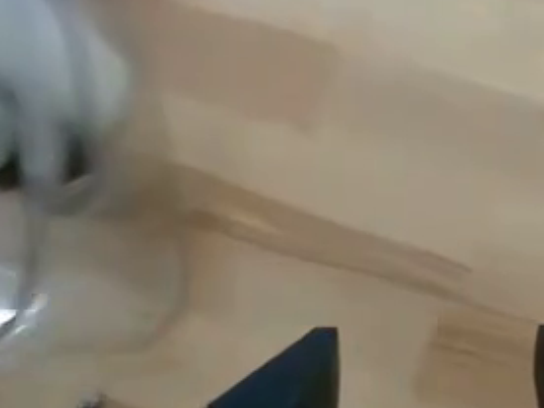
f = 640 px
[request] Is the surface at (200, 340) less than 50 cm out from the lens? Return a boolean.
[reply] true
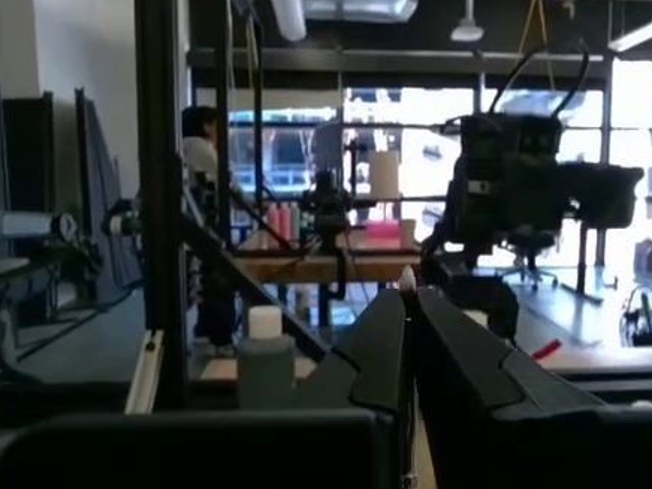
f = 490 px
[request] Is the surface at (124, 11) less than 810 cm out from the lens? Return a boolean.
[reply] true
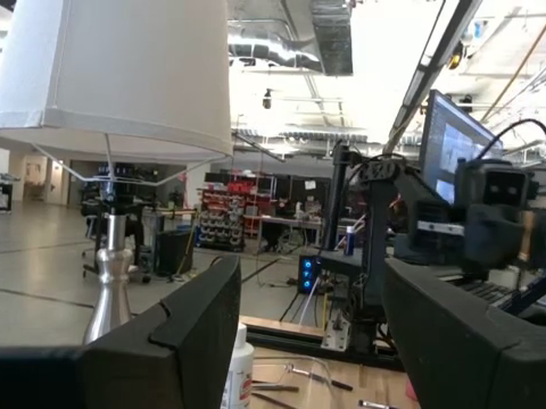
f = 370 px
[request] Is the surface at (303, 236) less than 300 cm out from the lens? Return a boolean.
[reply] false
